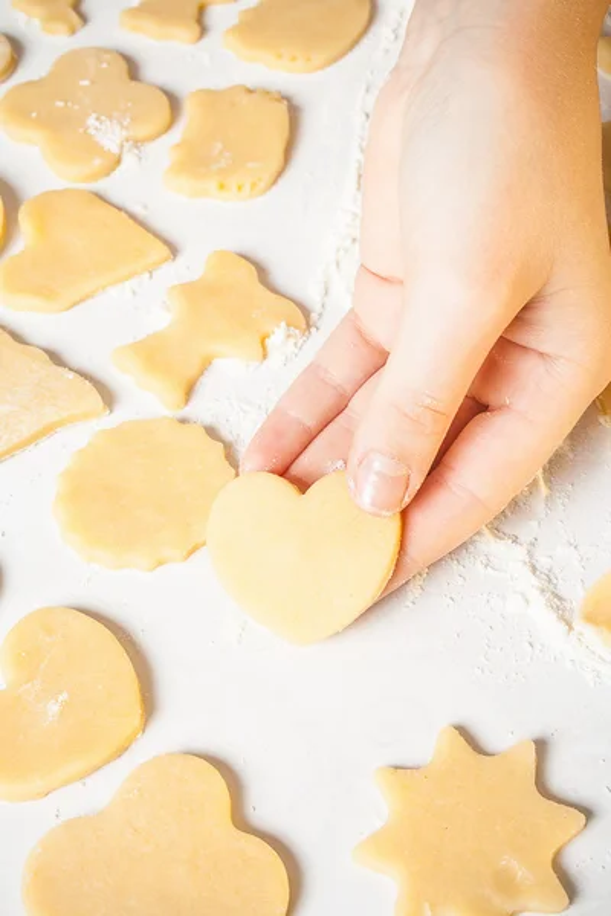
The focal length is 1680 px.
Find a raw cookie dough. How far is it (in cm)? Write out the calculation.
Location: (158, 852)
Endpoints: (26, 864), (268, 846)
Size in pixels = √((268 − 26)² + (864 − 846)²) = 243 px
Physical size ≈ 6.2 cm
Distance = focal length × physical size ÷ size in pixels = 1680 × 6.2 ÷ 243 = 42.9 cm
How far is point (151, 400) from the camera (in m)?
0.521
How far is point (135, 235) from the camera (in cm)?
55.2
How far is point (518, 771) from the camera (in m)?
0.446
